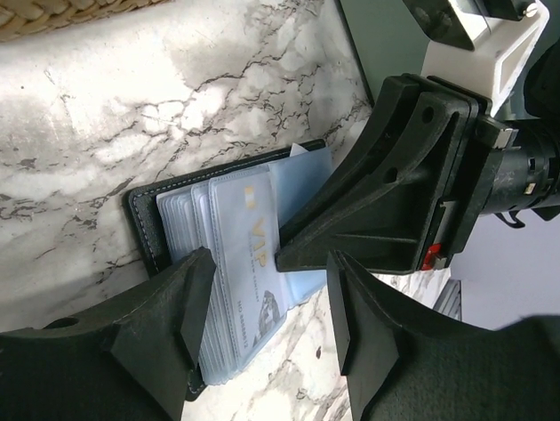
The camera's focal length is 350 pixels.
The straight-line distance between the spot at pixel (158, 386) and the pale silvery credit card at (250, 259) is 9.3 cm.
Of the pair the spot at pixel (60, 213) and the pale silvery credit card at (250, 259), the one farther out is the pale silvery credit card at (250, 259).
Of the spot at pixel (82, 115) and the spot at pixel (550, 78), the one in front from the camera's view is the spot at pixel (82, 115).
